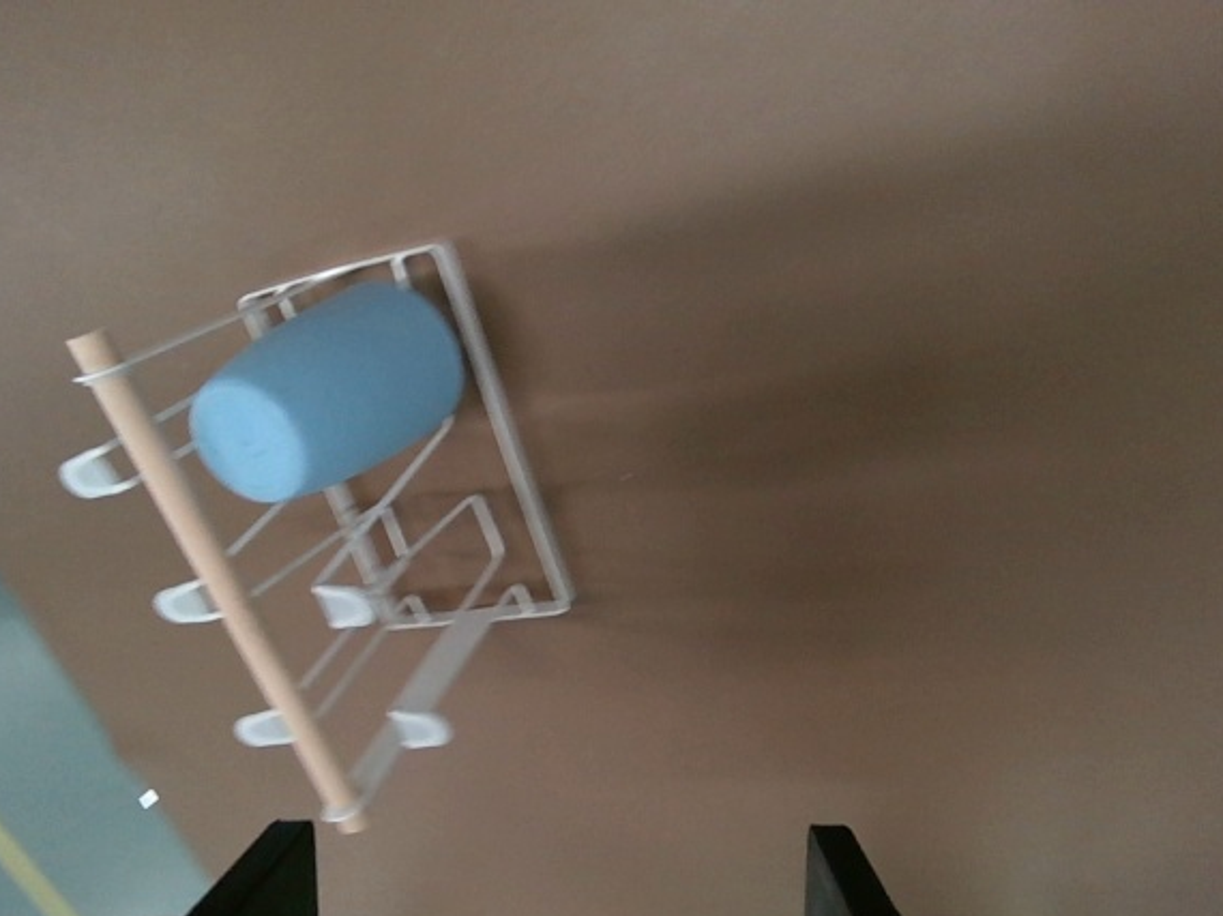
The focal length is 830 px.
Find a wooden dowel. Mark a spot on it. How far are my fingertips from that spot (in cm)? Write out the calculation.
Where the fingertips would meet: at (566, 838), depth ≈ 16.4 cm
Wooden dowel: at (215, 580), depth ≈ 33.9 cm
Ahead = object depth - fingertip depth = 33.9 - 16.4 = 17.5 cm
Right of the fingertips ≈ -15.5 cm
Down from the fingertips ≈ -3.9 cm
Straight-line distance = √(ahead² + right² + down²) = √(17.5² + (-15.5)² + (-3.9)²) = 23.7 cm
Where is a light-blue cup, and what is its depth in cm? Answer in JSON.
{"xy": [335, 397], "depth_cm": 33.8}
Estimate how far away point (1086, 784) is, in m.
0.488
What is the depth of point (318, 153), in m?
0.417
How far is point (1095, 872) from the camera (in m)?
0.519
